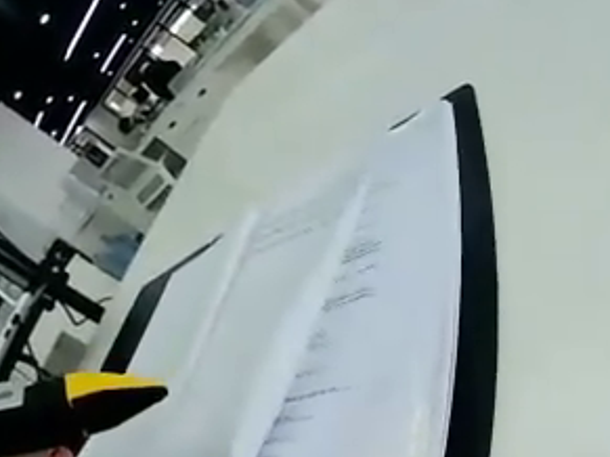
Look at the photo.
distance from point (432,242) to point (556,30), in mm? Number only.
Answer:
170
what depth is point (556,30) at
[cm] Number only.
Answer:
23
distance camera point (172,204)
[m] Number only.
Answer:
0.78
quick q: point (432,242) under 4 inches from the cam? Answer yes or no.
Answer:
No
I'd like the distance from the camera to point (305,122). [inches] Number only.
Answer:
19
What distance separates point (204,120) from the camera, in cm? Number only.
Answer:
278
